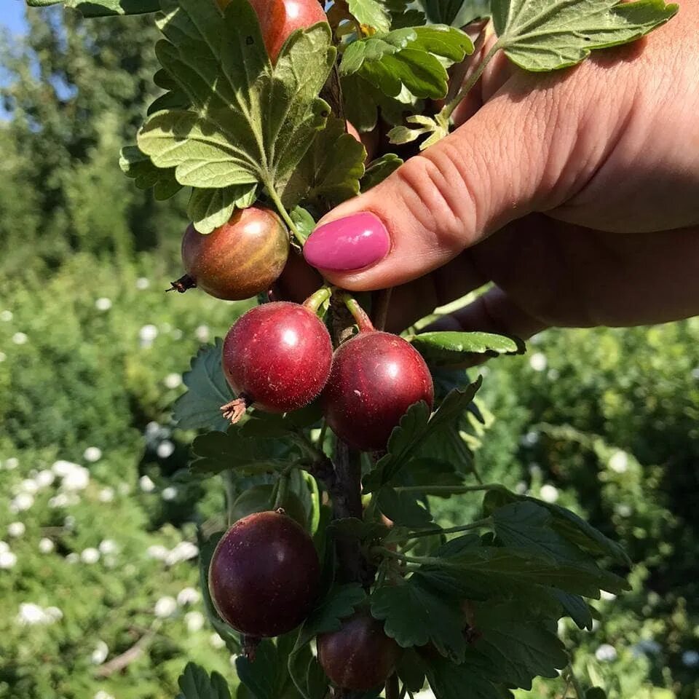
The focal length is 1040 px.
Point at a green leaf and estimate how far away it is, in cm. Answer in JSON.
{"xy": [408, 60], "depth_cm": 18.5}
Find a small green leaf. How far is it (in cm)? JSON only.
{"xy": [417, 433], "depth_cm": 17.7}
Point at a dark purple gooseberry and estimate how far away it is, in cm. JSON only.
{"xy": [264, 575], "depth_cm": 17.7}
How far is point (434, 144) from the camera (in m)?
0.211
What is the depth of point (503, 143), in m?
0.221
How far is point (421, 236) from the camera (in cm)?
21.9
